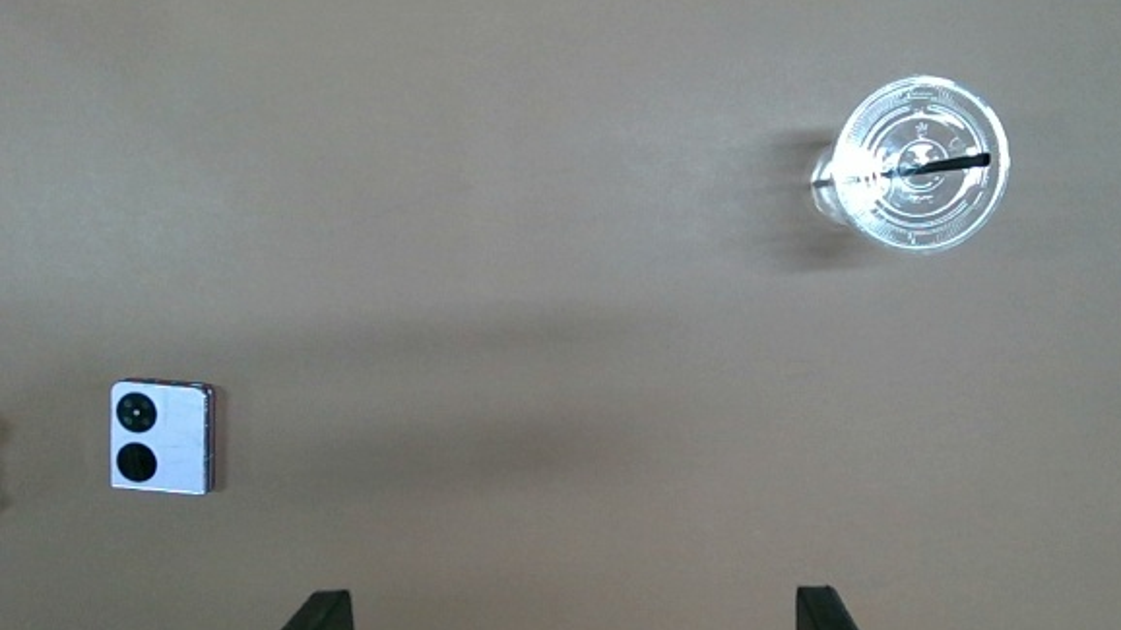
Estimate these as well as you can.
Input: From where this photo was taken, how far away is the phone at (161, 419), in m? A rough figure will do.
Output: Roughly 0.57 m from the viewpoint.
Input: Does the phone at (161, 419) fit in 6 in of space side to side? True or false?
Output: True.
